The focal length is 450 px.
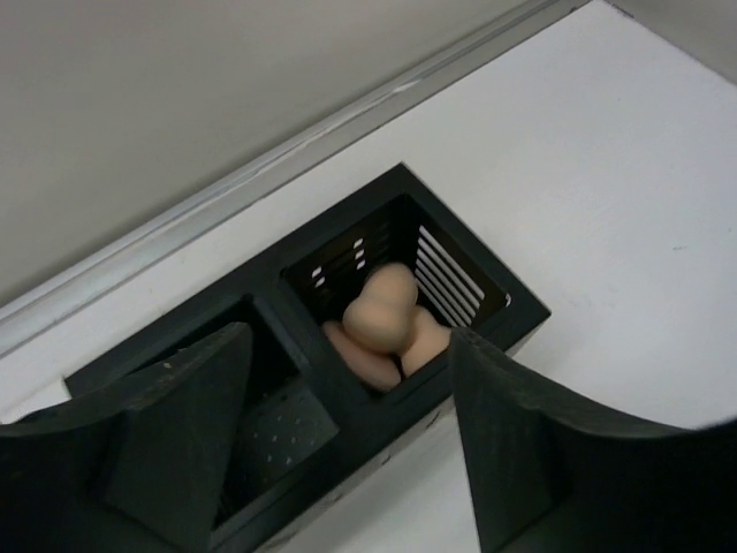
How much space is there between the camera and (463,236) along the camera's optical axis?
0.21 metres

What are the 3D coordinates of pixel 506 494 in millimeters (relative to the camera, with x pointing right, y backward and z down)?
(29, -91, 43)

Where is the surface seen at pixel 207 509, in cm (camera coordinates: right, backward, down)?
(-4.0, -11.4, 5.8)

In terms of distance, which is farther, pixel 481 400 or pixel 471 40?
pixel 471 40

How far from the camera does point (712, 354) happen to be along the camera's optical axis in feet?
1.02

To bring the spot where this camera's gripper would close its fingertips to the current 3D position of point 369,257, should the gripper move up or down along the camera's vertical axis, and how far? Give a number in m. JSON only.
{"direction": "up", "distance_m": 0.031}

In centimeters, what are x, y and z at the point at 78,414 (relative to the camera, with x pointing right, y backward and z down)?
(-4.7, -7.4, 2.2)

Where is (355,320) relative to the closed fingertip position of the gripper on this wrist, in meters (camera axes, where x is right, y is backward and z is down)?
(0.001, -0.102, 0.004)

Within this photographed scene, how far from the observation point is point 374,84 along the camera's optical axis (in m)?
0.45

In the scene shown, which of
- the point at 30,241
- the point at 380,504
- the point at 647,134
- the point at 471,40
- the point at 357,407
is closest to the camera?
the point at 357,407

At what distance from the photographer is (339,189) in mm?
384

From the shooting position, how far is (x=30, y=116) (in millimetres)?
278

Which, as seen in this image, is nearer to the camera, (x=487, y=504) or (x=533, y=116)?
(x=487, y=504)

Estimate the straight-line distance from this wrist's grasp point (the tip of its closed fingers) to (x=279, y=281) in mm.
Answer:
69

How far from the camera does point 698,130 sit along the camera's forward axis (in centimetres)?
39.1

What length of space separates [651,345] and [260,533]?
0.950ft

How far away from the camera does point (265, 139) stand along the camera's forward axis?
0.41 metres

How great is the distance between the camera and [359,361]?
0.820ft

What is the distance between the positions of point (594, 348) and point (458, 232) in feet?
0.57

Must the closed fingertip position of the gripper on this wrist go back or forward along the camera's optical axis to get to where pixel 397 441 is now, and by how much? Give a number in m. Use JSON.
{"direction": "forward", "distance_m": 0.042}

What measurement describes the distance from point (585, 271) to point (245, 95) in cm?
30.3

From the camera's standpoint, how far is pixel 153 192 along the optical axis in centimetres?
38.2

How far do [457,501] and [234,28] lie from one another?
35.4 cm

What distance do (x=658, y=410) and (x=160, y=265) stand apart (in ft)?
1.25

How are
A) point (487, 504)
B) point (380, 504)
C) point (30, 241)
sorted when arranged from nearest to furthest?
point (487, 504) → point (380, 504) → point (30, 241)

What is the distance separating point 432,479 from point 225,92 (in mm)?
321

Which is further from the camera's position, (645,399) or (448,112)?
(448,112)
